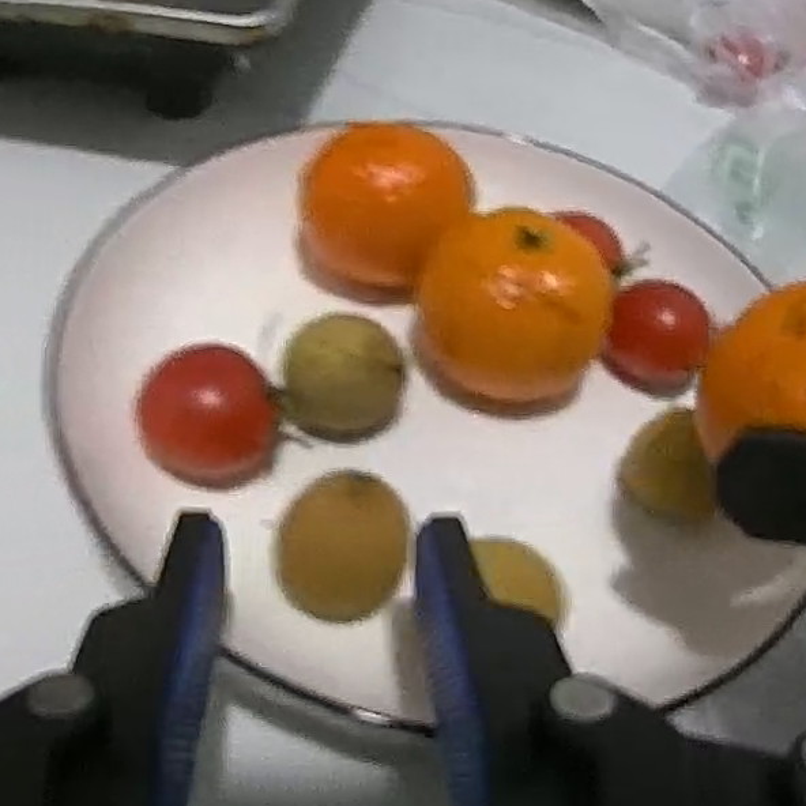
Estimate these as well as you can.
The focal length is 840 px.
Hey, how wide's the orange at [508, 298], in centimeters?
4.2 centimeters
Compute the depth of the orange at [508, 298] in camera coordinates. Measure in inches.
6.7 inches
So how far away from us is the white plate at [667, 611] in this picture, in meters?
0.153 meters
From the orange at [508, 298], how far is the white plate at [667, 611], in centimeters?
7.4 centimeters
